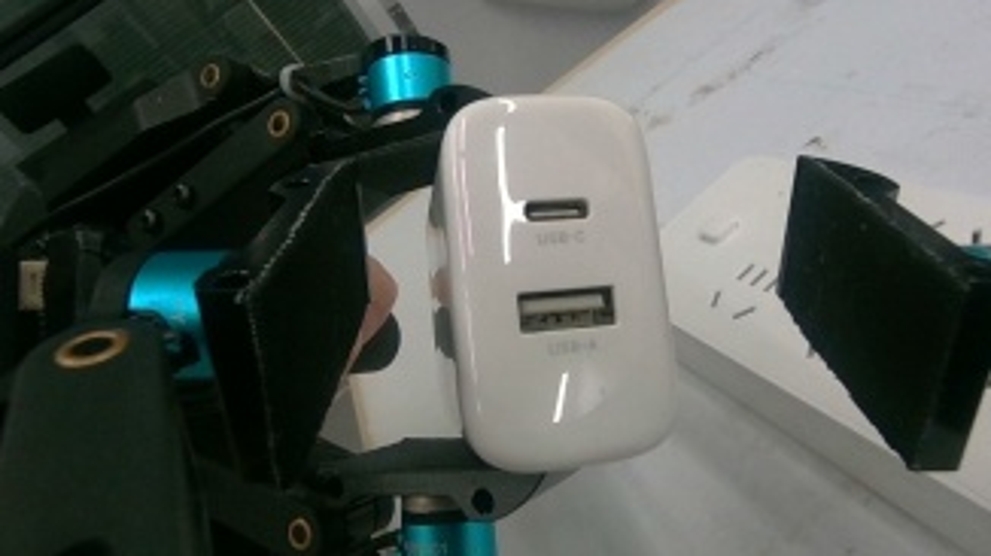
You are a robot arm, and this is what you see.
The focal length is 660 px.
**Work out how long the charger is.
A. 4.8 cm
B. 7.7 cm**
A

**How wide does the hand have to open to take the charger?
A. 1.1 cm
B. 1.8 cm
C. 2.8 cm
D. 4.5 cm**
C

